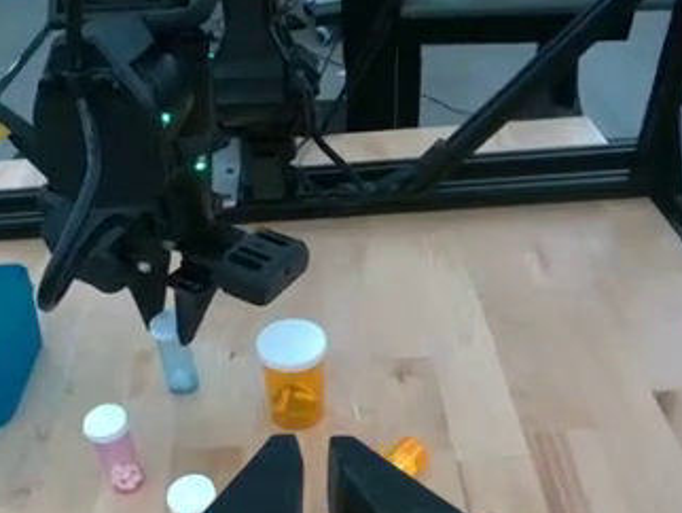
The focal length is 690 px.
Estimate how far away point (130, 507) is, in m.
0.440
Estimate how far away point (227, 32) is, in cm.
55.6
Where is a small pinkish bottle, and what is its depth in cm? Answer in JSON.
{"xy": [104, 425], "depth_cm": 41.4}
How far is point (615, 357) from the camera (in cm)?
49.2
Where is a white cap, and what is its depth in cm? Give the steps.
Pixel: (293, 340)
Edge pixels: (257, 345), (327, 345)
Apparent size = 327 − 257 = 70 px
True size ≈ 4.5 cm
Depth = focal length × true size ÷ apparent size = 690 × 4.5 ÷ 70 = 44.4 cm
